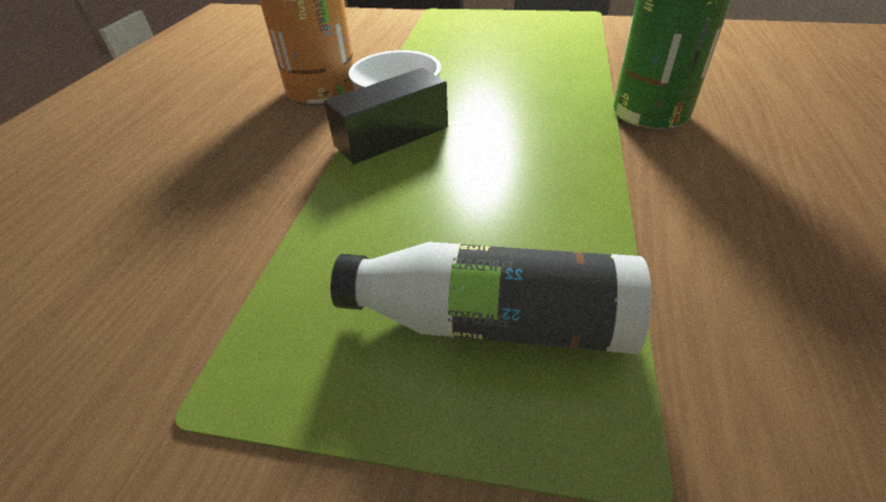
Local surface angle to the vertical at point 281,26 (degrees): 0 degrees
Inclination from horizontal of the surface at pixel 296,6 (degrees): 90 degrees
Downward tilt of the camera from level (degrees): 44 degrees
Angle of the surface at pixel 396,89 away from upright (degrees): 90 degrees
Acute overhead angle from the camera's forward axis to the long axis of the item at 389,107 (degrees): 57 degrees
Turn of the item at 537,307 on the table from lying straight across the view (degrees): 8 degrees
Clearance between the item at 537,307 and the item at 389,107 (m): 0.137m
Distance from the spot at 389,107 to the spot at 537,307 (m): 0.226m
